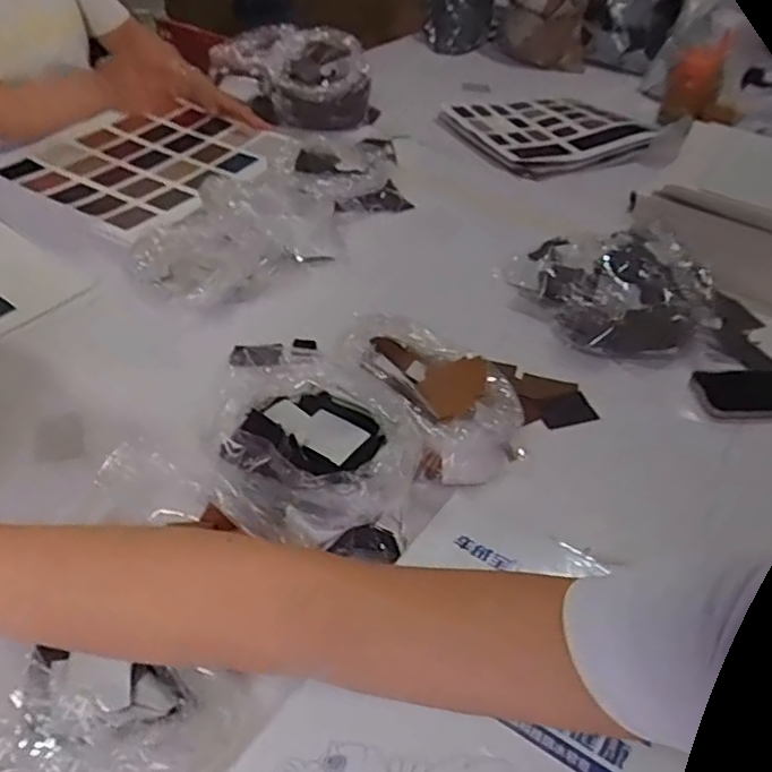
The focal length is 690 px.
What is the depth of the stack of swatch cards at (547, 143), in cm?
138.1
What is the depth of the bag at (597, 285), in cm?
93.8
